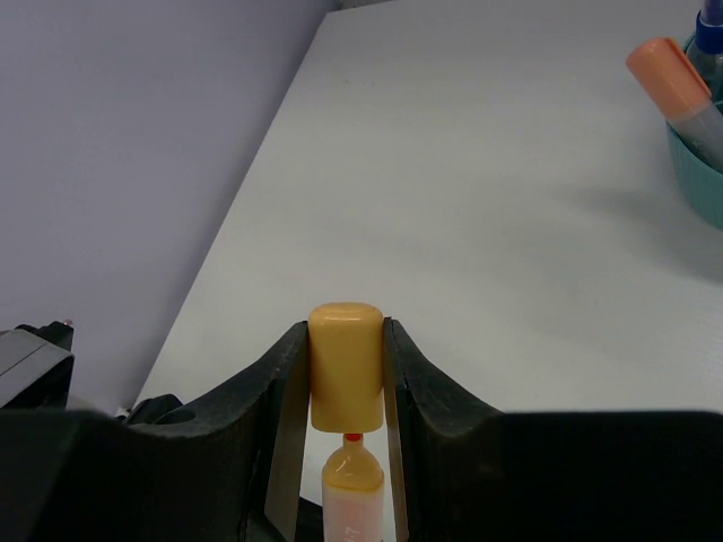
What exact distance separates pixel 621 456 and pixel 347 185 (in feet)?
1.72

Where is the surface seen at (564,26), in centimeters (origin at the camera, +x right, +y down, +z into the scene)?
(19.7, -24.3, 43.3)

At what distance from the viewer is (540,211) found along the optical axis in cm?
38.1

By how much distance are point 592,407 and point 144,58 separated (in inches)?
24.71

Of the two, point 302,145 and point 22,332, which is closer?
point 22,332

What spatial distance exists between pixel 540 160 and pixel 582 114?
0.172 feet

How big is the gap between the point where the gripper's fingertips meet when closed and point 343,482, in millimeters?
55

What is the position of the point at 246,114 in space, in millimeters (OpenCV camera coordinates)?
(-179, -245, 682)

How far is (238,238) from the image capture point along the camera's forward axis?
64.1 cm

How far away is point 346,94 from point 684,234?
0.44m

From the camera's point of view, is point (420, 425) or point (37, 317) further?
point (37, 317)

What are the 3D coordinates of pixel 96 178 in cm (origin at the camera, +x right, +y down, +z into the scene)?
(-34.1, -12.2, 56.4)

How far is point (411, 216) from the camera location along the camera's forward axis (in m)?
0.46

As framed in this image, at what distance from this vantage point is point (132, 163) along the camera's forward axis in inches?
23.17

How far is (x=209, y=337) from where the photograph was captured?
601mm

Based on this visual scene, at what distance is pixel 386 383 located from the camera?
12.3 cm

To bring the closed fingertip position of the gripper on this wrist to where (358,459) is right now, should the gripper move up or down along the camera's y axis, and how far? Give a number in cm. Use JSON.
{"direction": "down", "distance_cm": 4.6}

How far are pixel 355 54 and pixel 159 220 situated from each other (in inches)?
14.33

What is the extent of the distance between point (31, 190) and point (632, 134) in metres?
0.63

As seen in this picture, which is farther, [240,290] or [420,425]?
[240,290]

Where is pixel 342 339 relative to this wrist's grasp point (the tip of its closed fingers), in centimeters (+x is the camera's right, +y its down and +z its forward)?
(-0.1, 0.1, -1.3)

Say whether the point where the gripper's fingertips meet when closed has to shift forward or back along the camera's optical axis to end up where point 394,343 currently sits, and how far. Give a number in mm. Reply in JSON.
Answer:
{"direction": "back", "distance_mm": 29}

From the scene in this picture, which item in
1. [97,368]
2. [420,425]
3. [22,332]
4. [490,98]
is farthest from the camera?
[97,368]

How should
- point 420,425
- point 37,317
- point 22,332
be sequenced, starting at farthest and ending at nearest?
point 37,317, point 22,332, point 420,425

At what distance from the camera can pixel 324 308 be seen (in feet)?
0.46

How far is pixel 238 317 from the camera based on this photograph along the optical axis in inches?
22.73

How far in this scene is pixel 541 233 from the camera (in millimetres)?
375
